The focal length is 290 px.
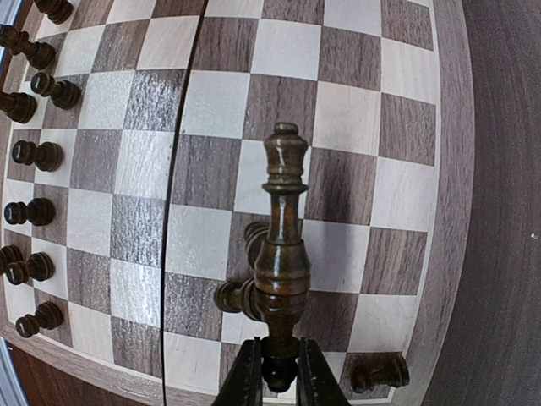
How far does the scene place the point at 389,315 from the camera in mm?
120

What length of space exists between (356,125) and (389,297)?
79 mm

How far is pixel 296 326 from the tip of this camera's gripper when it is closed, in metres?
0.029

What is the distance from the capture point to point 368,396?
121mm

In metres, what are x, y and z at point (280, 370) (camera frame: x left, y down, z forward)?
(-0.002, 0.054, 0.081)

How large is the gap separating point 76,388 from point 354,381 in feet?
0.649

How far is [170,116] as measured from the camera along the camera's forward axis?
119 millimetres

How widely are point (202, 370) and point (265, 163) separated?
0.337 ft

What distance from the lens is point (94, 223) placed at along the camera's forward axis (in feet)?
0.394

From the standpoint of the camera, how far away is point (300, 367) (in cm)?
7.8

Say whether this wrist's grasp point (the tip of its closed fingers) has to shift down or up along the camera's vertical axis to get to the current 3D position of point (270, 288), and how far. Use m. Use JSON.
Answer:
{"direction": "up", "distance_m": 0.030}

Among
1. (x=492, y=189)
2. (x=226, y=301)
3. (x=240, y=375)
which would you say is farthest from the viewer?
(x=492, y=189)

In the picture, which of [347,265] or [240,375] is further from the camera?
[347,265]

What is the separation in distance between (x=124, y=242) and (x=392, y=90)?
14.3 cm

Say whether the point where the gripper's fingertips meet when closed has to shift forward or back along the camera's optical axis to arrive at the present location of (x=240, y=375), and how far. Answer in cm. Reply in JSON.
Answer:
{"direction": "back", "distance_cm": 2.2}

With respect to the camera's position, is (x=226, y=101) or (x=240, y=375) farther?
(x=226, y=101)

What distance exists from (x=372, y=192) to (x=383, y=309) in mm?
54

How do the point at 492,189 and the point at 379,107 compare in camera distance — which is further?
the point at 492,189

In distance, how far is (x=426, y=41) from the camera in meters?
0.119

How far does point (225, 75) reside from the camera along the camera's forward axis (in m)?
0.119

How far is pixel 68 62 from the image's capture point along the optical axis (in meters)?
0.120

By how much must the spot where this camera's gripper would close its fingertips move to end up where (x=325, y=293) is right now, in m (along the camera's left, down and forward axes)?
(-0.020, -0.014, 0.028)

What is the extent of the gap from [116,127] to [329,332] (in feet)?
0.454

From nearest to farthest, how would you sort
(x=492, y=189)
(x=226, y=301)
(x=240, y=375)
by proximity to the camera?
(x=240, y=375), (x=226, y=301), (x=492, y=189)

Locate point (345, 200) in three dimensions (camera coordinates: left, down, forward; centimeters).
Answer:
(-3.0, 0.0, 12.0)

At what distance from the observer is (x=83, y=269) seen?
0.395 feet

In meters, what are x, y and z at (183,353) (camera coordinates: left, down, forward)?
(0.044, 0.074, 0.120)
